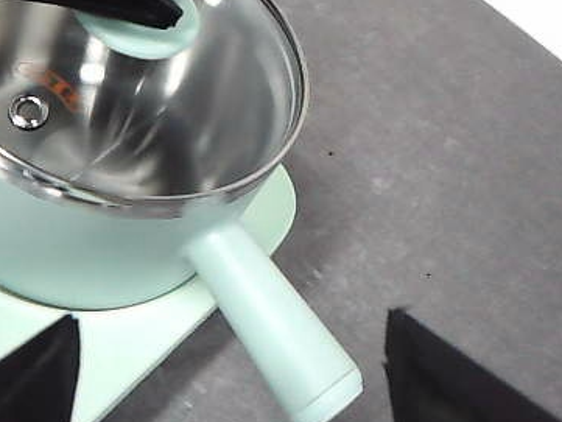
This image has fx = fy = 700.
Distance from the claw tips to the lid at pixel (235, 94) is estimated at 8.0 inches.
